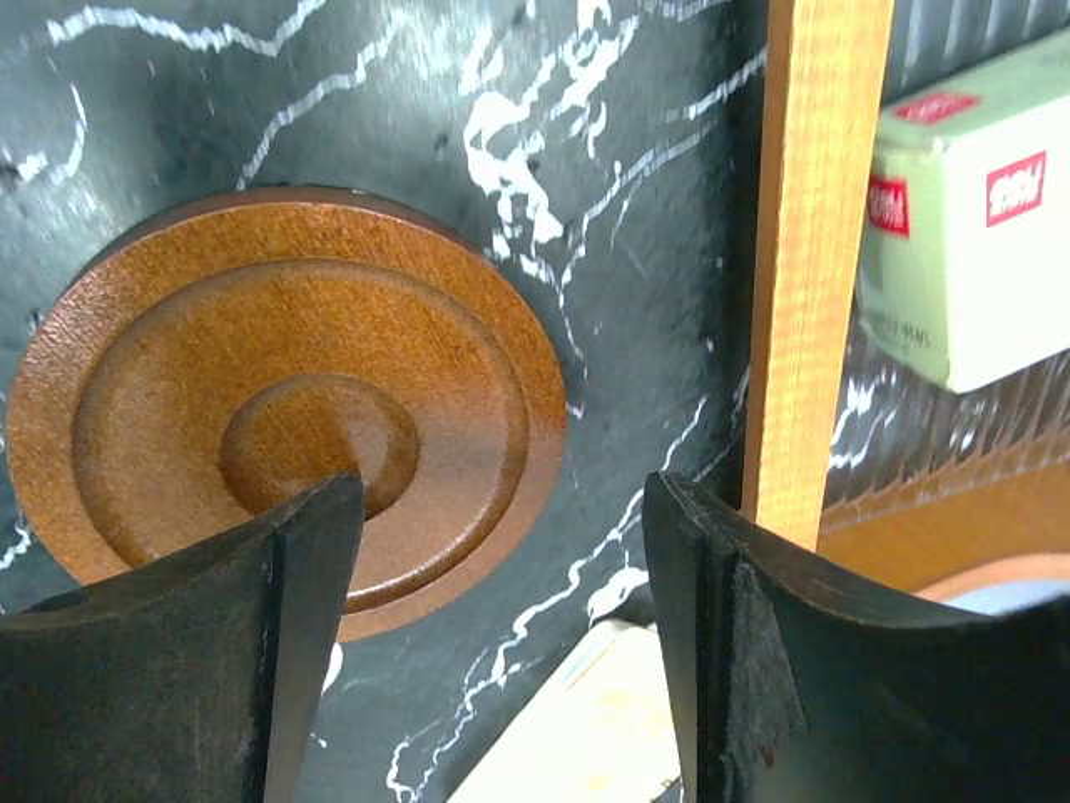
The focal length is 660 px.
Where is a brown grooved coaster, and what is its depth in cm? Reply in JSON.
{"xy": [301, 402], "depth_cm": 13.6}
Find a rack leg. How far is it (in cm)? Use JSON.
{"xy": [811, 251], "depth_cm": 13.5}
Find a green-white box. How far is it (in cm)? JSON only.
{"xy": [970, 218], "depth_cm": 12.4}
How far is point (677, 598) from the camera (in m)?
0.117
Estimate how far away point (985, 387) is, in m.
0.207
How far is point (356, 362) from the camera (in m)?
0.134
